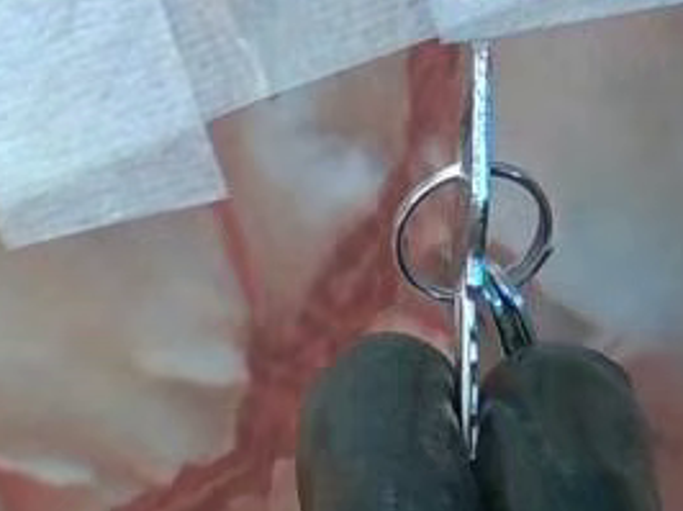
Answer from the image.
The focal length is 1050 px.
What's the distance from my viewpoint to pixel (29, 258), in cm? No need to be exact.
approximately 15 cm

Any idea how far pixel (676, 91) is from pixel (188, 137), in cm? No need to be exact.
approximately 7 cm

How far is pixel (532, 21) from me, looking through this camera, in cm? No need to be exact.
approximately 14 cm

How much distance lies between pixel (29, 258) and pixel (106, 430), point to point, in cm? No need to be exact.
approximately 3 cm

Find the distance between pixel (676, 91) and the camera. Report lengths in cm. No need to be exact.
approximately 14 cm

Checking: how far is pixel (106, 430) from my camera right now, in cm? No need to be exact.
approximately 16 cm

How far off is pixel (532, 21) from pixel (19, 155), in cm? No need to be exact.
approximately 7 cm

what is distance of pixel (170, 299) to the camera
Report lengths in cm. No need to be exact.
approximately 16 cm

